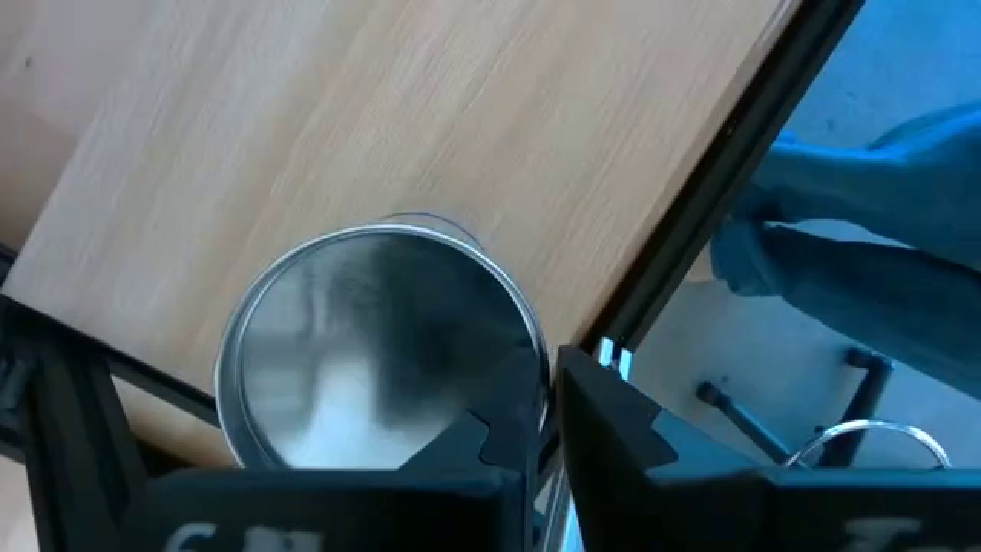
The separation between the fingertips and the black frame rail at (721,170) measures 0.182m.
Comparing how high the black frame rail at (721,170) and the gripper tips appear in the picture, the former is higher.
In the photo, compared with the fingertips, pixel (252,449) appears lower.
